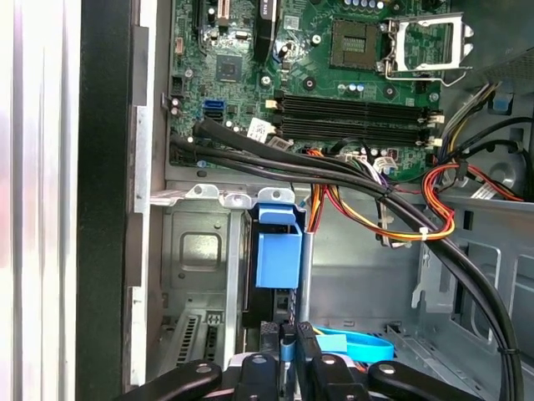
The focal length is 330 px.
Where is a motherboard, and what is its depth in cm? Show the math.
Pixel: (286, 70)
Edge pixels: (170, 79), (438, 90)
Size in the image = sqrt((438 - 170)^2 + (90 - 79)^2) = 268 px
Real size: about 24.3 cm
Distance = focal length * real size / size in the image = 330 * 24.3 / 268 = 29.9 cm
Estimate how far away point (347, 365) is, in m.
0.108
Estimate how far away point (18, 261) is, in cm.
29.6
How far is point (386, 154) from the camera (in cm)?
29.6
